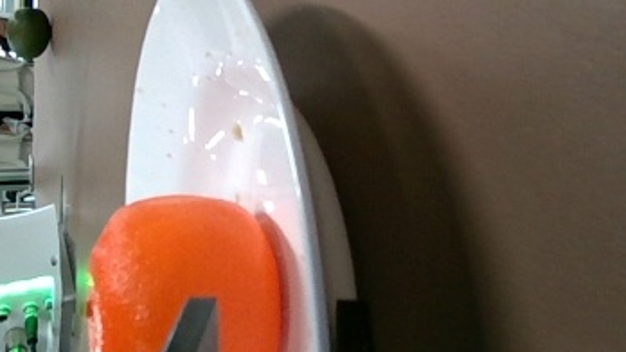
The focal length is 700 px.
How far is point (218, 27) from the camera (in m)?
0.238
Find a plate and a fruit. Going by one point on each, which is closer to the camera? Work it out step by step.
Plate: pixel (216, 130), depth ≈ 27.0 cm
Fruit: pixel (164, 252), depth ≈ 19.9 cm
Comparison: 19.9 < 27.0
Closer to the camera: fruit
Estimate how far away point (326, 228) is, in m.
0.169
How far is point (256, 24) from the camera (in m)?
0.172
